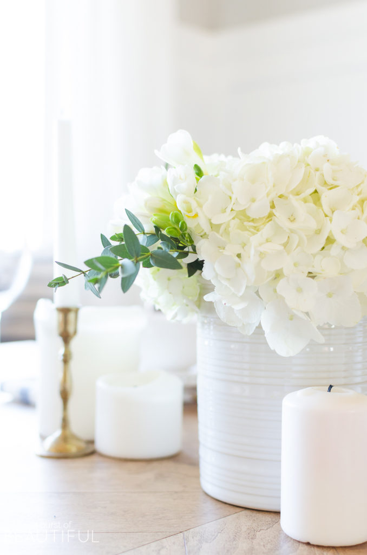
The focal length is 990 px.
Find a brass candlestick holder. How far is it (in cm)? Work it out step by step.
Pixel: (65, 433)
Opposite edges: (64, 458), (67, 308)
Apparent span = sqrt((67 - 64)^2 + (458 - 308)^2) = 150 px
Real span: about 14.4 cm
Distance = focal length * real span / apparent span = 990 * 14.4 / 150 = 95.0 cm
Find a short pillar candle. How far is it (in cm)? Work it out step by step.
Pixel: (138, 415)
Opposite edges: (95, 439), (183, 388)
Apparent span = sqrt((183 - 95)^2 + (439 - 388)^2) = 102 px
Real span: about 9.6 cm
Distance = focal length * real span / apparent span = 990 * 9.6 / 102 = 93.2 cm
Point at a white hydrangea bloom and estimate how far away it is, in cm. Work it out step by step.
Pixel: (170, 292)
Opposite edges: (139, 273), (198, 308)
Apparent span = sqrt((198 - 139)^2 + (308 - 273)^2) = 69 px
Real span: about 5.8 cm
Distance = focal length * real span / apparent span = 990 * 5.8 / 69 = 83.2 cm
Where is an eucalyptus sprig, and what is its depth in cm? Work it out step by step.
Pixel: (136, 253)
Opposite edges: (47, 284), (189, 234)
Apparent span = sqrt((189 - 47)^2 + (284 - 234)^2) = 151 px
Real span: about 11.7 cm
Distance = focal length * real span / apparent span = 990 * 11.7 / 151 = 76.7 cm
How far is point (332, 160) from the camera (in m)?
0.782
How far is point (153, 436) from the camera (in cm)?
94.2
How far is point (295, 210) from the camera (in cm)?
75.8
